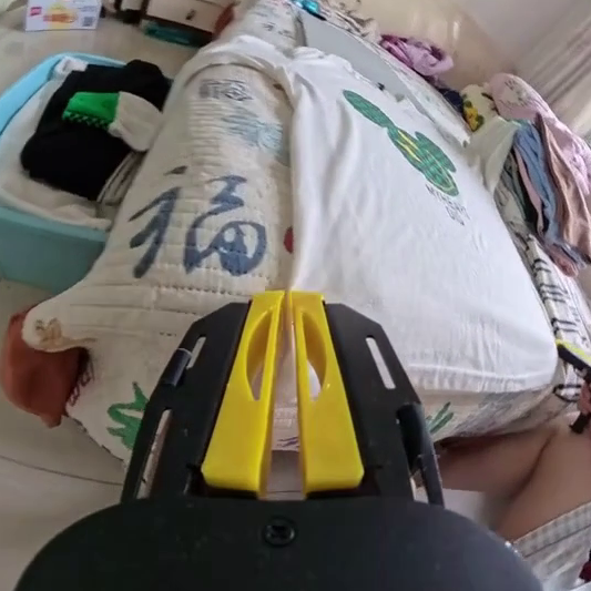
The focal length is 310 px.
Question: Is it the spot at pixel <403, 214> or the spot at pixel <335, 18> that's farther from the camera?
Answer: The spot at pixel <335, 18>.

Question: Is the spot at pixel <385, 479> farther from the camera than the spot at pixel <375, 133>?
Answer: Nope.

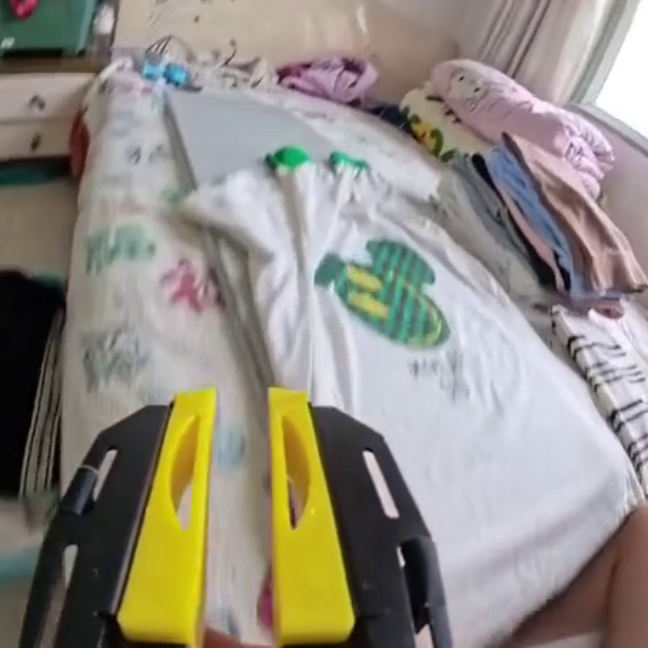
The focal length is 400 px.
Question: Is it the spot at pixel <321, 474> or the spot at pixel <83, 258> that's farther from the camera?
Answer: The spot at pixel <83, 258>.

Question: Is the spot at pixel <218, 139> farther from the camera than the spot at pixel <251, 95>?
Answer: Nope.

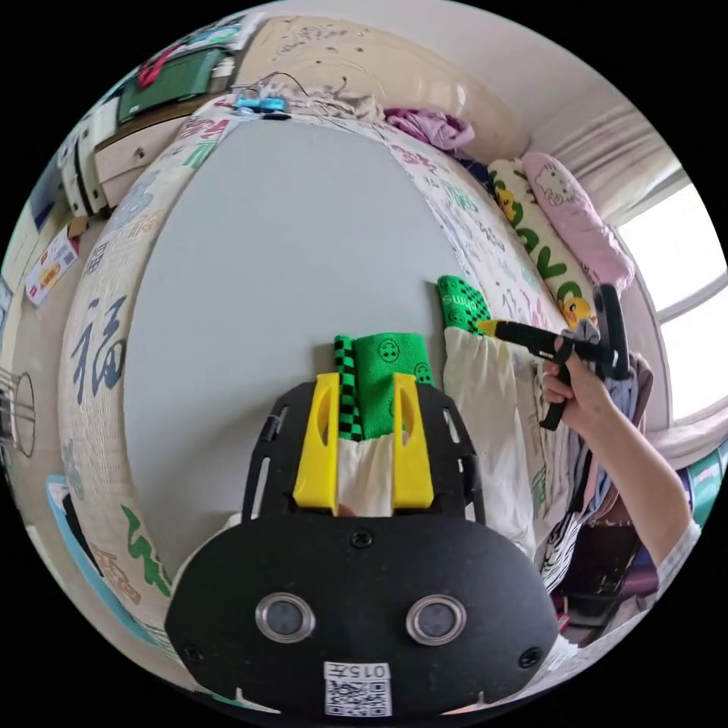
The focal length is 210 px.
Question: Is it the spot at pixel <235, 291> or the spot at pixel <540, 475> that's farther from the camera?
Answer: The spot at pixel <540, 475>.

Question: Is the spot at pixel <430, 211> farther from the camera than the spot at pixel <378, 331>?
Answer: Yep.

